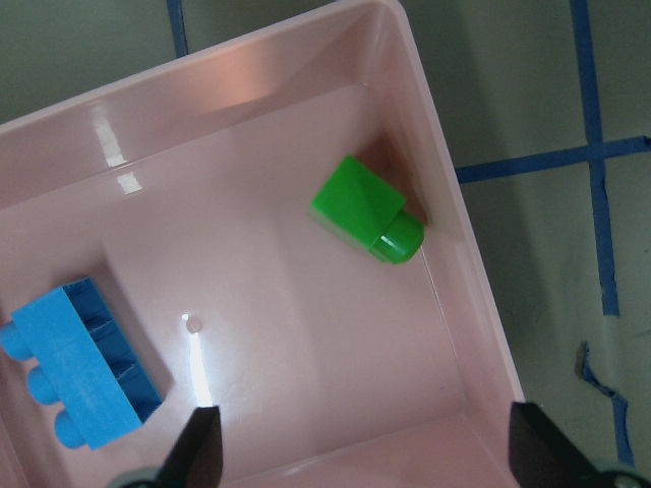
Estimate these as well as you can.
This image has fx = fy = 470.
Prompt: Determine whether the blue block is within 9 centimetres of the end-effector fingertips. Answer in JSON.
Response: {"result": false}

